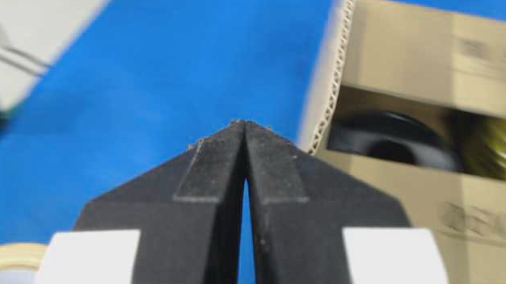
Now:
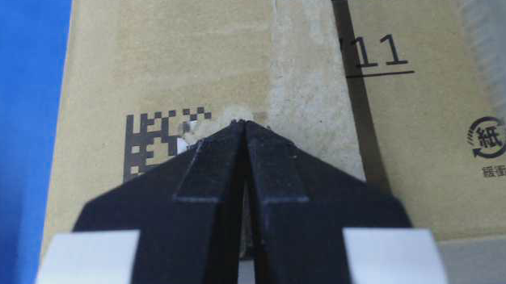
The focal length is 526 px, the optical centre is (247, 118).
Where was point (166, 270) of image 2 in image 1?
on the gripper
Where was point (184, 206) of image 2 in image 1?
on the gripper
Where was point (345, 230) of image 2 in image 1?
on the gripper
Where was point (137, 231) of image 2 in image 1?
on the gripper
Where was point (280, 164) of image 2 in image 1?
on the gripper
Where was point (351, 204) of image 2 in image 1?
on the gripper
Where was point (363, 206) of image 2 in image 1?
on the gripper
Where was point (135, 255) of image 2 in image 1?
on the gripper
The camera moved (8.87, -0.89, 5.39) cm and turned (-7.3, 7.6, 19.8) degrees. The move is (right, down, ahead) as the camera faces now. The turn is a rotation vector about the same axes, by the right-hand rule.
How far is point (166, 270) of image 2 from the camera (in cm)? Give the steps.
Same point in image 1: it moves with the camera, so can't triangulate
Depth by eye ≈ 7.8 cm
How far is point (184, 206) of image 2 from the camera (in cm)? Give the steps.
Same point in image 1: it moves with the camera, so can't triangulate
Depth by eye ≈ 9.5 cm
